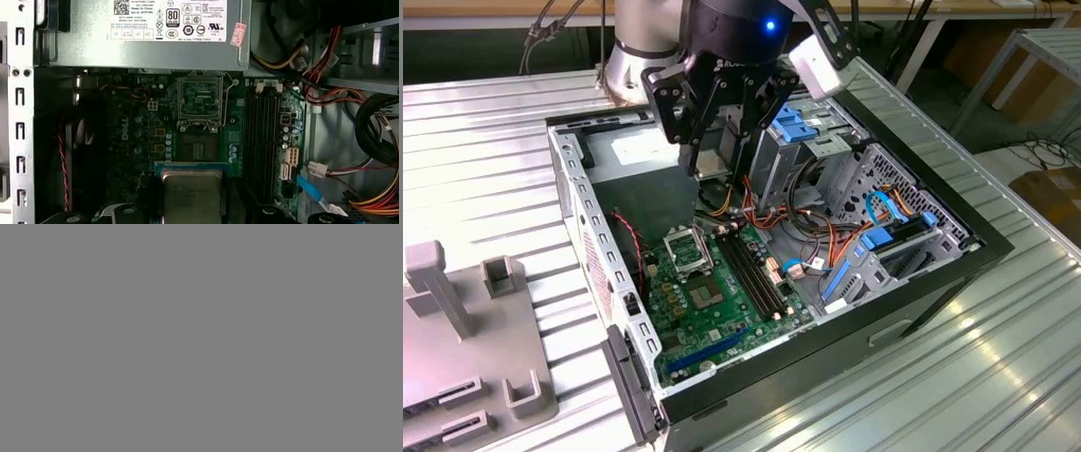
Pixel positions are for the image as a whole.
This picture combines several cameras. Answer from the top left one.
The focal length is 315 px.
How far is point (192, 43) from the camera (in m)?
0.209
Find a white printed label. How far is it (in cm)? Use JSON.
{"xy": [172, 9], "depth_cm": 20.7}
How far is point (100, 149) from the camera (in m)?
0.307
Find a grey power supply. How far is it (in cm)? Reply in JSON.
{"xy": [87, 11], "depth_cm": 20.8}
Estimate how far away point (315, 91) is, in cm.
34.2
